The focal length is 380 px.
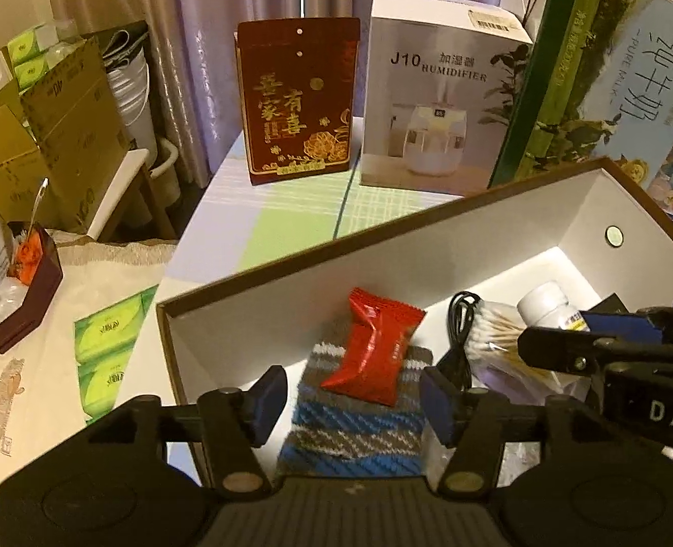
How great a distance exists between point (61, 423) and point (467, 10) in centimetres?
77.8

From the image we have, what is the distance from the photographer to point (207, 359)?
20.9 cm

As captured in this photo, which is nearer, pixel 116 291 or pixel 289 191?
pixel 289 191

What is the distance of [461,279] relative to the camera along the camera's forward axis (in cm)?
28.1

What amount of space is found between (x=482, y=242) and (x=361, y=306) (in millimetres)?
101

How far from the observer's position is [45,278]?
614 millimetres

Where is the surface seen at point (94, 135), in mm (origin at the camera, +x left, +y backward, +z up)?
(657, -820, 372)

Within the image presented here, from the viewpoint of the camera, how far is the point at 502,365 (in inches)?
9.05

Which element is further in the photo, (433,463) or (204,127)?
(204,127)

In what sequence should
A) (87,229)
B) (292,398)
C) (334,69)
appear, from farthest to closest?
(87,229) → (334,69) → (292,398)

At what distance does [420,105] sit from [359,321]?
200mm

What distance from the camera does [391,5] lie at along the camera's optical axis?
252 millimetres

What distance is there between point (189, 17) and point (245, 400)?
135.5 cm

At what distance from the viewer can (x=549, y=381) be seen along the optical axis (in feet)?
0.68

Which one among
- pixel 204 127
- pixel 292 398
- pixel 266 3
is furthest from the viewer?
pixel 204 127

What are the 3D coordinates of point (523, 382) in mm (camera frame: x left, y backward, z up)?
(-124, -222, -72)

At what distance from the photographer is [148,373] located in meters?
0.26

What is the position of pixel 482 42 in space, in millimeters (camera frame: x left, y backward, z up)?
(-114, -244, 185)

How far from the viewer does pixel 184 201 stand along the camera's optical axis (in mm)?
1422

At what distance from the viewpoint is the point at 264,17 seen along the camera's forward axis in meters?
1.00

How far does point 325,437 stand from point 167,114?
4.599 feet

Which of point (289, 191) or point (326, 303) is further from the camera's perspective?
point (289, 191)

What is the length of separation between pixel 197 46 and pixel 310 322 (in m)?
1.27
